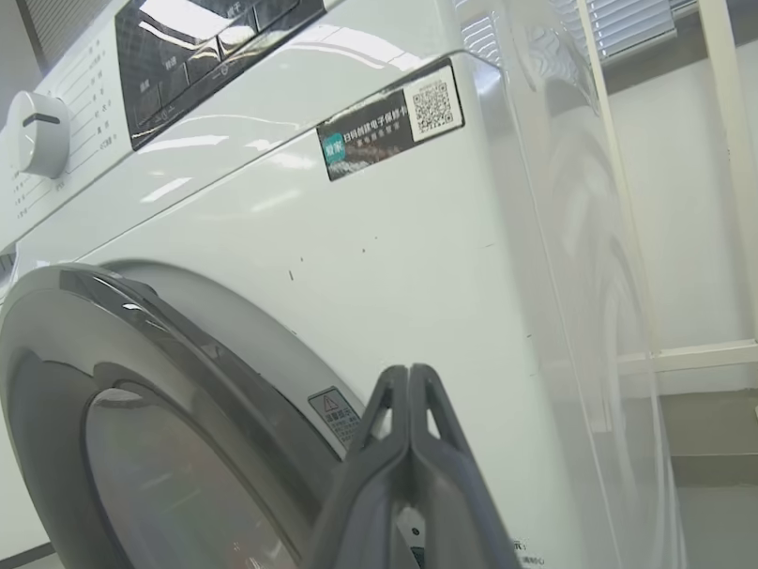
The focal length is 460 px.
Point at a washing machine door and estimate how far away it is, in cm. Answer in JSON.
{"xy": [67, 342], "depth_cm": 25.2}
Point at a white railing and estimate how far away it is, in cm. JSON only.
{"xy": [741, 202], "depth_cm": 69.5}
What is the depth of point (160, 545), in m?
0.433
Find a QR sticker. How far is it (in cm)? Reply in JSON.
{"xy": [389, 121], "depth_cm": 16.9}
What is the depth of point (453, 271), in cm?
17.0
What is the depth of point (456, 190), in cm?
16.3
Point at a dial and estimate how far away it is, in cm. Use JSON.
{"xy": [39, 133], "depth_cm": 28.7}
